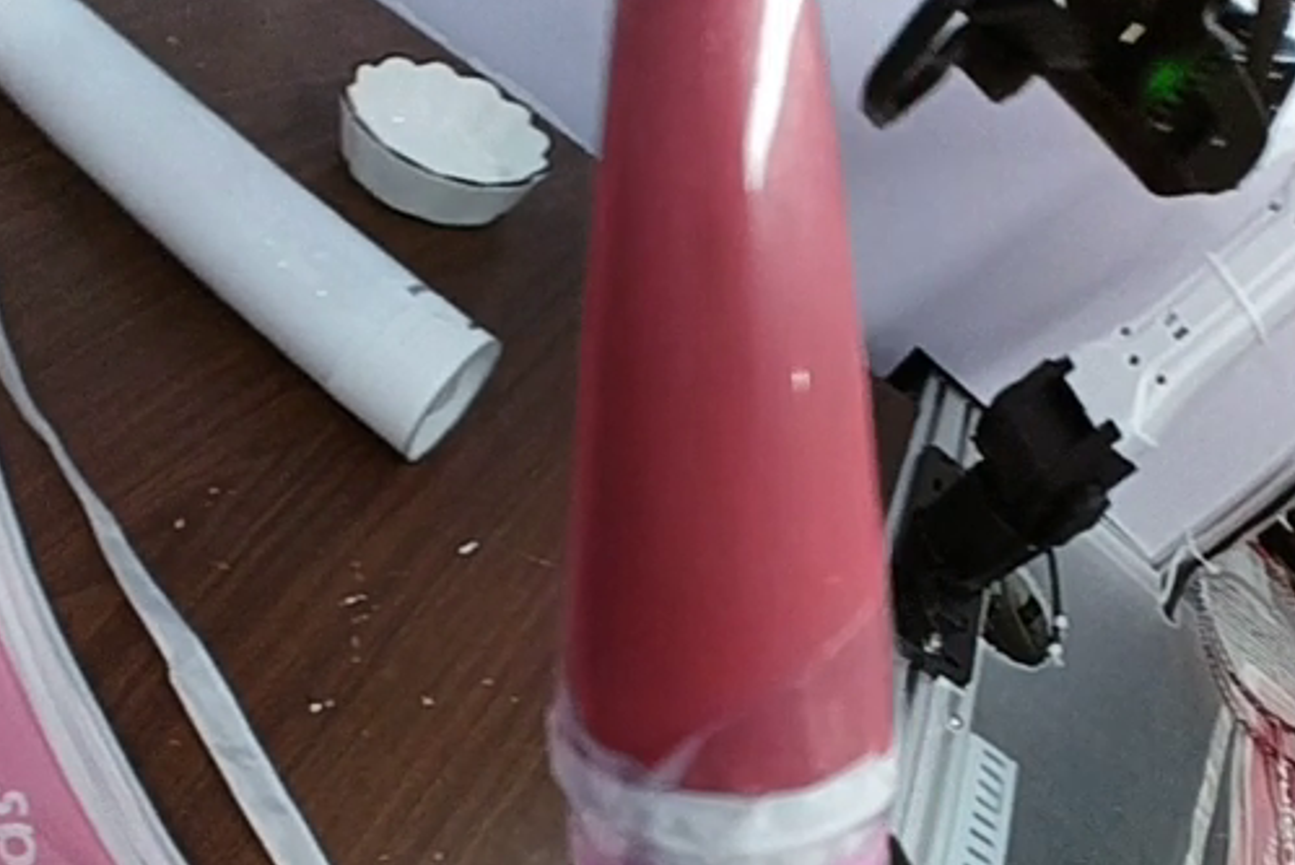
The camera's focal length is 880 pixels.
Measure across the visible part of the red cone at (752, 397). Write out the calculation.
Real size ≈ 1.7 cm
Opposite edges: (580, 397), (868, 397)
Size in pixels = 868 − 580 = 288 px
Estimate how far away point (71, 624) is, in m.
0.241
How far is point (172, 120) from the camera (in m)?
0.342
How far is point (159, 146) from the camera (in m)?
0.335
